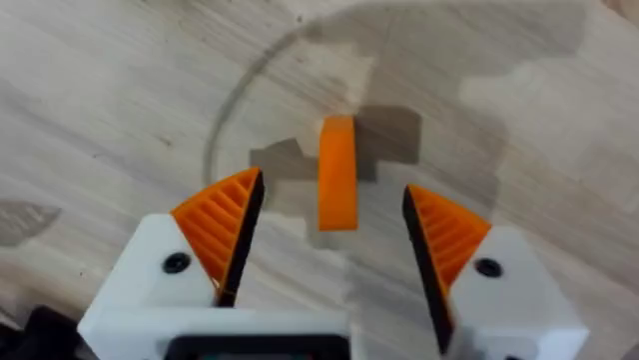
Which has more distance from the camera: the spot at [326, 344] or the spot at [39, 276]?
A) the spot at [39, 276]
B) the spot at [326, 344]
Answer: A) the spot at [39, 276]
I'd like to know the distance between the spot at [256, 175] and the spot at [583, 201].
A) 13 cm
B) 39 cm
C) 66 cm
D) 23 cm
Answer: D) 23 cm
How far does the camera sit from the spot at [585, 248]?
A) 57 cm
B) 27 cm
Answer: B) 27 cm
Depth of the spot at [583, 201] from the viewer?
A) 8 cm
B) 5 cm
C) 15 cm
D) 26 cm
Answer: D) 26 cm
